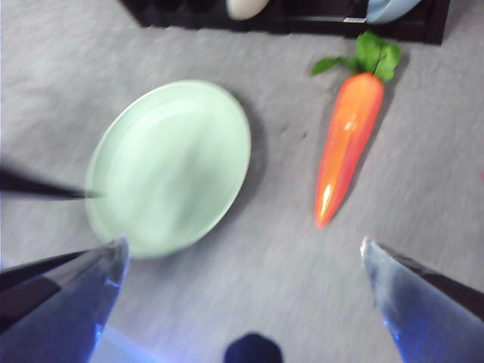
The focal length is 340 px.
[request] To measure how far the carrot is from the gripper, holding the tape's zero end at the carrot, which way would the tape run as seen from the camera, right or left?
Options: right | left
[reply] left
[request] Suppose a sheet of paper hides the photo's right half. Would most of the black plate rack near <316, 17> be hidden?
Options: yes | no
[reply] yes
